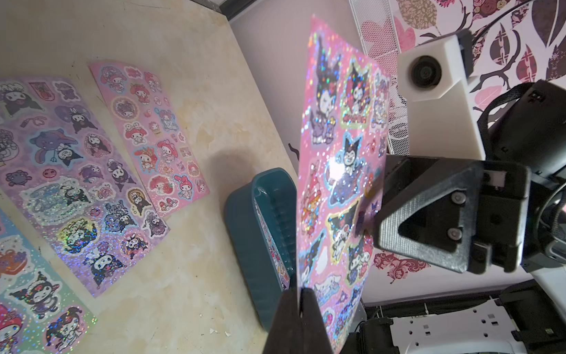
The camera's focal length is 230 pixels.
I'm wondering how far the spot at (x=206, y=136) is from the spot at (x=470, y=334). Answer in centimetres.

The spot at (x=470, y=334) and the spot at (x=206, y=136) sit about 54.5 centimetres from each other.

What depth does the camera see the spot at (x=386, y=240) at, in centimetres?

The estimated depth of the spot at (x=386, y=240) from the camera is 12.0 centimetres.

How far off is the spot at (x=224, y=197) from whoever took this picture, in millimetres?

The distance from the camera to the spot at (x=224, y=197) is 369 millimetres.

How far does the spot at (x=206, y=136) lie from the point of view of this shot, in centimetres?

In camera coordinates, the spot at (x=206, y=136) has a depth of 37.7 centimetres.

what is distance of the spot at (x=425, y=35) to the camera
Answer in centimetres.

The spot at (x=425, y=35) has a depth from the camera of 53.2 centimetres.

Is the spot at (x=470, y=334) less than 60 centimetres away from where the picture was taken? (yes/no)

Yes

